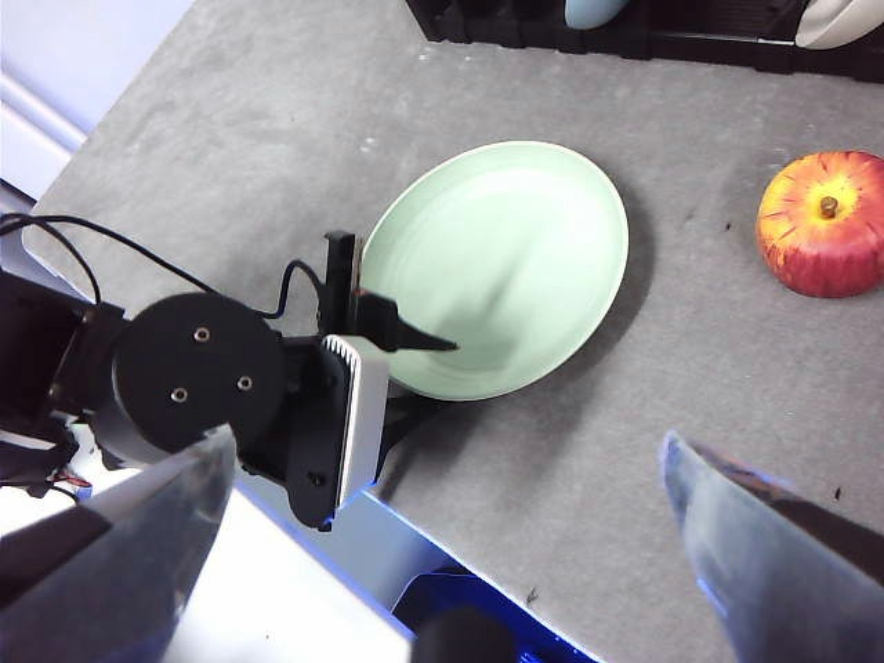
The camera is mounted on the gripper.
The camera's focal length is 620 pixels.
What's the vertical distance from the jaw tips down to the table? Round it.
9 in

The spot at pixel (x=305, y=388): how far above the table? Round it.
6 in

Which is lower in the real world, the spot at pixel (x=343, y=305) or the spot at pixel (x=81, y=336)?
the spot at pixel (x=343, y=305)

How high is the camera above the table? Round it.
14 in

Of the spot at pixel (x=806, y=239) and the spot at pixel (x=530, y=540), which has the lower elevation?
the spot at pixel (x=530, y=540)

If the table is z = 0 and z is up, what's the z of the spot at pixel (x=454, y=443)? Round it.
0 in

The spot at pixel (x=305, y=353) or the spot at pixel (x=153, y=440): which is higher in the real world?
the spot at pixel (x=153, y=440)

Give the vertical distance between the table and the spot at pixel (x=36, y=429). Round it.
8 in

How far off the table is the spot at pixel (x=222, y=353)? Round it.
8 in

